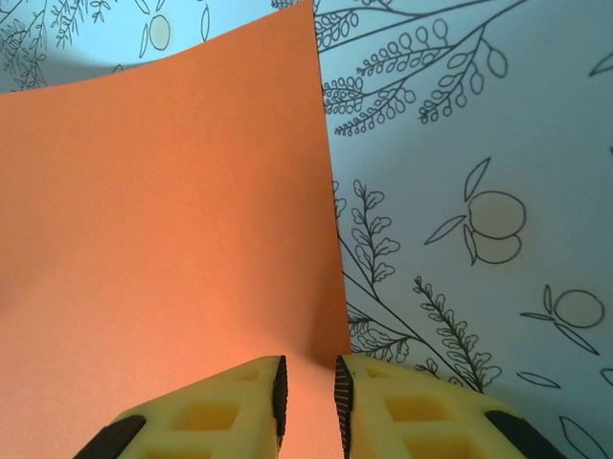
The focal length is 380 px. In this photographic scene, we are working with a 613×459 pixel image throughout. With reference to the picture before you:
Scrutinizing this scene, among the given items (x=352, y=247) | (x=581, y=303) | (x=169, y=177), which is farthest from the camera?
(x=169, y=177)

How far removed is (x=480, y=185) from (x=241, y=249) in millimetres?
61

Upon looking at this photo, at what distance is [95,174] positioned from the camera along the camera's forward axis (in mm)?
125

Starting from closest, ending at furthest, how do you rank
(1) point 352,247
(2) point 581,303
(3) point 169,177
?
(2) point 581,303
(1) point 352,247
(3) point 169,177

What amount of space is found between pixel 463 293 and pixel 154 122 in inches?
3.69

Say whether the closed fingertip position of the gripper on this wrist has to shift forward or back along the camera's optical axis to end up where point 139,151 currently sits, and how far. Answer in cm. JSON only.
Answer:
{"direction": "forward", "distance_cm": 2.0}

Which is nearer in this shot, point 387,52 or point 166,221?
point 387,52

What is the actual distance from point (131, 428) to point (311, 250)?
0.050 metres

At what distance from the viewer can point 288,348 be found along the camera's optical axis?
100 millimetres

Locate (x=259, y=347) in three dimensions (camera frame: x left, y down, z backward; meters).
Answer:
(0.014, 0.033, -0.105)

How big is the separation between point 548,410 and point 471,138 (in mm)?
52

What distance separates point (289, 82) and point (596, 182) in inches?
2.41

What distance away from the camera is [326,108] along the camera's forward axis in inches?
3.17

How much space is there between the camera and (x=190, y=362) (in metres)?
0.121

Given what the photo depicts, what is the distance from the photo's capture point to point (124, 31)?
4.44 inches

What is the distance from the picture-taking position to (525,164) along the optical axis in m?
0.062

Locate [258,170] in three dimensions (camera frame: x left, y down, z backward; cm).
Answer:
(1.3, -1.5, -9.3)

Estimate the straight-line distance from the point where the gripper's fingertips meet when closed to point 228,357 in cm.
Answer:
3.2

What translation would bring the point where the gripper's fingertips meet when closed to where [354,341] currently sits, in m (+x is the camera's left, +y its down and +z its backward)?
(-0.010, -0.008, 0.003)

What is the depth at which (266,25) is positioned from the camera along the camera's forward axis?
0.084m

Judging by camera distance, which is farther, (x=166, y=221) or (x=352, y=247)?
(x=166, y=221)

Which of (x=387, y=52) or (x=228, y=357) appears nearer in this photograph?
(x=387, y=52)

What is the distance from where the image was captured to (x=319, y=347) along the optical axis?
0.095m

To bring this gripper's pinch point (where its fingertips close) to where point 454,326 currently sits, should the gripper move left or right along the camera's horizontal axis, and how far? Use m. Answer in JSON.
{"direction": "right", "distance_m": 0.028}

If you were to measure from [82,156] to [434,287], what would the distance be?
120mm

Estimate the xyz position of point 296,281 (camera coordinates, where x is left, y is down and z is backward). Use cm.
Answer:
(0.3, 1.3, -9.4)

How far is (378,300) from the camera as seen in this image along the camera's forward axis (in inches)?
3.29
